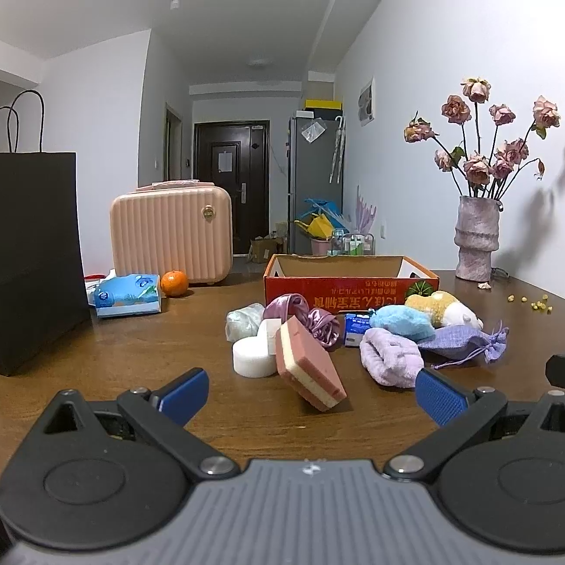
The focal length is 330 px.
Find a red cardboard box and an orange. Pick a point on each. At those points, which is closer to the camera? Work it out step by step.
Red cardboard box: at (342, 283), depth ≈ 58.1 cm
Orange: at (173, 283), depth ≈ 66.9 cm
Depths: 58.1 < 66.9
Answer: red cardboard box
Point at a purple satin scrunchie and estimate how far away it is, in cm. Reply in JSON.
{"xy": [323, 324], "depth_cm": 45.8}
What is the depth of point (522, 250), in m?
0.891
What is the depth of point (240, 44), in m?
2.782
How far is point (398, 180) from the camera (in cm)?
189.0
